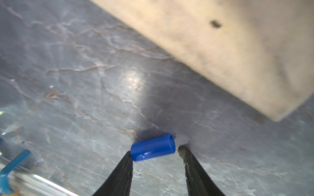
**Question:** Give the depth of the blue pen cap @ (153, 147) relative to the camera. (in millimetres) Number only.
**Answer:** 83

**Question:** Need the blue pen cap @ (153, 147)'s length. (in millimetres) Number only.
**Answer:** 36

